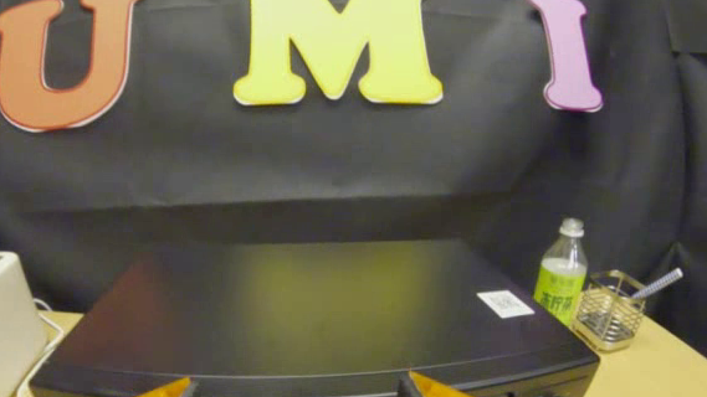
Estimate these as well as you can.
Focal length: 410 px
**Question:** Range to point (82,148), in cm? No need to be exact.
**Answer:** About 56cm

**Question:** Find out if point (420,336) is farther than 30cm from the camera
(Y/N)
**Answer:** N

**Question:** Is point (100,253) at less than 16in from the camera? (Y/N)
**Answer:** N

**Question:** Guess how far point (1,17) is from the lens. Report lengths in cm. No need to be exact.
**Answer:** About 48cm

